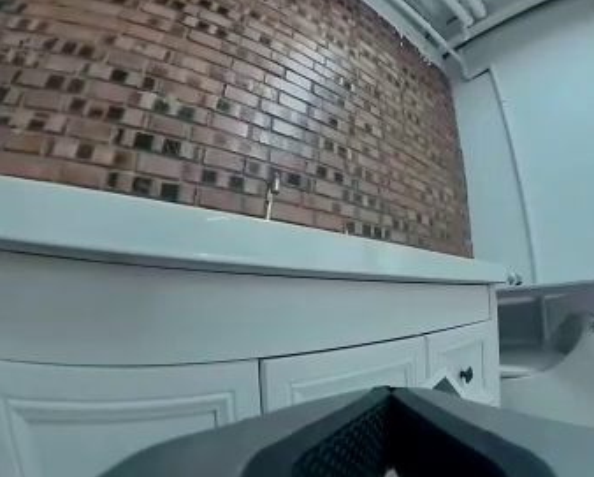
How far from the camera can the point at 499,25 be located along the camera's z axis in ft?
4.63

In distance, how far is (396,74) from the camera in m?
1.42

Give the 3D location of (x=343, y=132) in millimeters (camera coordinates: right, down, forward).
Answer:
(178, -450, 1094)

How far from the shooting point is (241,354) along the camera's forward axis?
0.916 ft

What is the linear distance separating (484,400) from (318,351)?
501 mm

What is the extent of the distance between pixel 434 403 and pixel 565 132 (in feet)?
6.12

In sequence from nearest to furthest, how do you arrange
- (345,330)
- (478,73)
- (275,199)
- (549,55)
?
(345,330) < (275,199) < (549,55) < (478,73)

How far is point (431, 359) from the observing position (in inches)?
15.91

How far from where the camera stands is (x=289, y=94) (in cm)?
98.6

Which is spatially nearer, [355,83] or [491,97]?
[355,83]

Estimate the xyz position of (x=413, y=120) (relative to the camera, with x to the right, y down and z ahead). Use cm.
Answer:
(64.5, -71.9, 140.6)

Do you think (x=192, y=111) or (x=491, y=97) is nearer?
(x=192, y=111)

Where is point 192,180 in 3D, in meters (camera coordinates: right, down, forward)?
(-0.292, -0.160, 0.763)

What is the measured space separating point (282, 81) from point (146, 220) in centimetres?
95.1

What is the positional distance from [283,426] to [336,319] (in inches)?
10.82

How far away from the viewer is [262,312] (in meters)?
0.30

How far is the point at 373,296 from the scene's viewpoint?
375 millimetres

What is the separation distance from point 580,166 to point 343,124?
4.387ft

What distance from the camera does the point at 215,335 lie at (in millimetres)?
273

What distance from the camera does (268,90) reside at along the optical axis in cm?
94.4

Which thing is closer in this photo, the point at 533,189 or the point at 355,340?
the point at 355,340

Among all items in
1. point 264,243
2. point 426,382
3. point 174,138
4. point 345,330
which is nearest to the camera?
point 264,243

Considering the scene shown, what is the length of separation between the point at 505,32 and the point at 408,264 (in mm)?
2374
